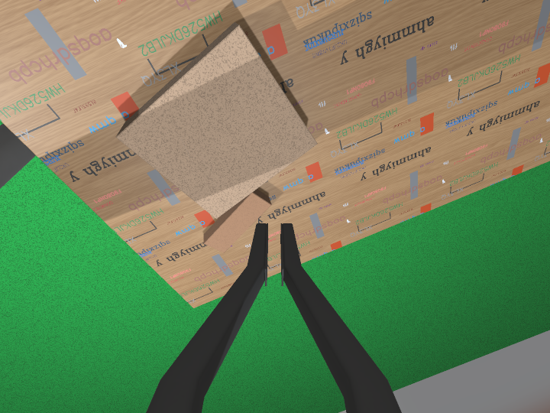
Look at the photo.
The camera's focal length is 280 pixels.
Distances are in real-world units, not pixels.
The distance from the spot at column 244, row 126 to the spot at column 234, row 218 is 5.4 inches.
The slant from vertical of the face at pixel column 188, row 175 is 90 degrees.
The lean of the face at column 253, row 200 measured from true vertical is 90 degrees.
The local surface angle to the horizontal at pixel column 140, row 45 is 0 degrees.
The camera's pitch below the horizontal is 52 degrees.
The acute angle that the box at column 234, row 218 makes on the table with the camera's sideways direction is 46 degrees.
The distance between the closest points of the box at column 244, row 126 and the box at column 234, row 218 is 0.5 inches.
